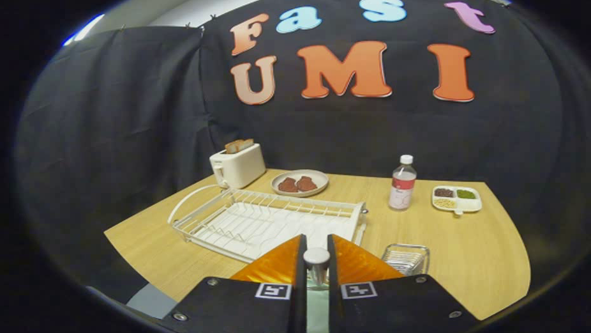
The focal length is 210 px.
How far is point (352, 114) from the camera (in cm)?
68.6
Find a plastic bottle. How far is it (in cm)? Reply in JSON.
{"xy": [405, 175], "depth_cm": 46.1}
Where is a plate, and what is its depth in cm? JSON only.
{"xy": [318, 177], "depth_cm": 73.3}
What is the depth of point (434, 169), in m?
0.636
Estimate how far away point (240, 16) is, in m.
0.674
